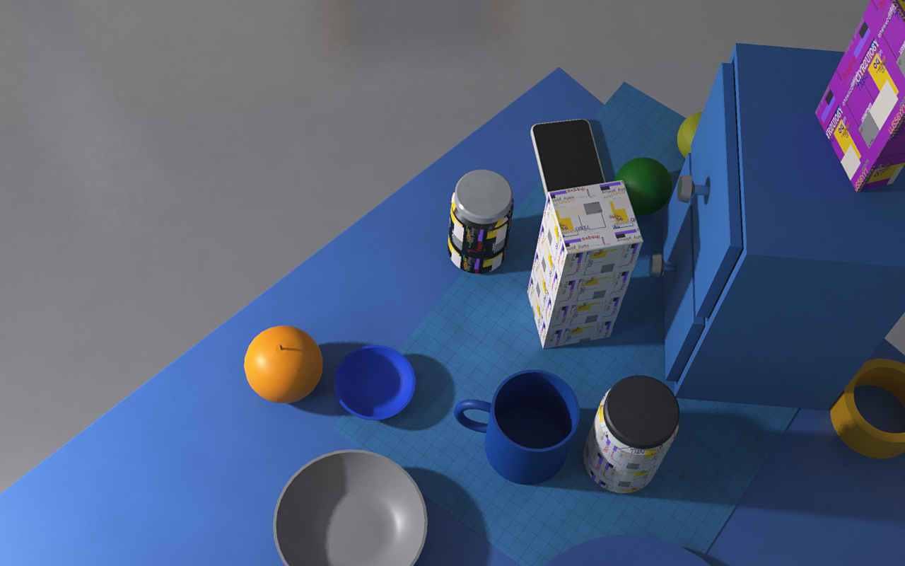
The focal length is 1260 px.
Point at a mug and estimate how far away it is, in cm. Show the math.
Location: (528, 423)
Endpoints: (486, 454), (571, 389)
Apparent size = sqrt((571 - 486)**2 + (454 - 389)**2) = 107 px
Real size ~ 11.2 cm
Distance from the camera = focal length * real size / apparent size = 1260 * 11.2 / 107 = 131.9 cm
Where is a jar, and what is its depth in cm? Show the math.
Location: (480, 221)
Endpoints: (450, 218), (509, 225)
Apparent size = sqrt((509 - 450)**2 + (225 - 218)**2) = 59 px
Real size ~ 6.4 cm
Distance from the camera = focal length * real size / apparent size = 1260 * 6.4 / 59 = 136.7 cm
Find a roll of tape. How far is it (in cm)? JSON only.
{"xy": [855, 423], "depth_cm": 131.7}
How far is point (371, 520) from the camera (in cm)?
128.7
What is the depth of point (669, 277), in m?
1.396
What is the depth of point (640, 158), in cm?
144.8
